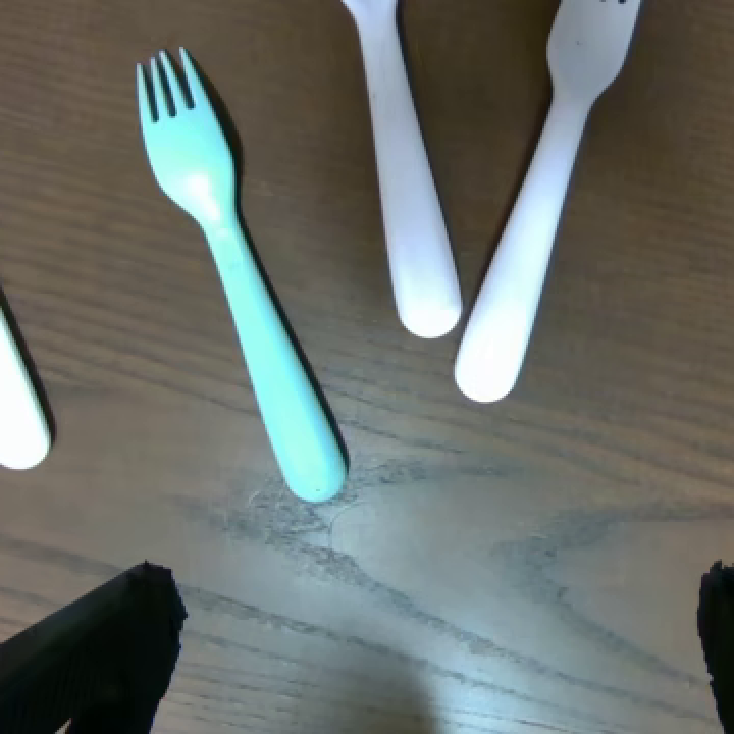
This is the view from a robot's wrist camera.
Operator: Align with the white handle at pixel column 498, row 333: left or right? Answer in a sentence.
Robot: The white handle at pixel column 498, row 333 is positioned to the gripper's right.
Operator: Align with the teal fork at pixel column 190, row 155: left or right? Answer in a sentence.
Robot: The teal fork at pixel column 190, row 155 is positioned to the gripper's left.
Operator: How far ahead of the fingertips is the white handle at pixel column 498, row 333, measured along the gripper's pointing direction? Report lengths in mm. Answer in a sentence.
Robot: Looking down the gripper's axis, the fingertips are behind the white handle at pixel column 498, row 333 by 138 mm.
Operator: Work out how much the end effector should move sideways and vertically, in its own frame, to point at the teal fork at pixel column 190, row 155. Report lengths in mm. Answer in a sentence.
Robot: Aligning the claw with the teal fork at pixel column 190, row 155 in the gripper frame takes 78 mm to the left and 40 mm up.
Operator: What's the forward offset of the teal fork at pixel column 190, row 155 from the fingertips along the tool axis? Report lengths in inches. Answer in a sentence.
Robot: Ignoring sideways offset, the teal fork at pixel column 190, row 155 is ahead of the fingertips along the gripper's pointing direction by 5.9 in.
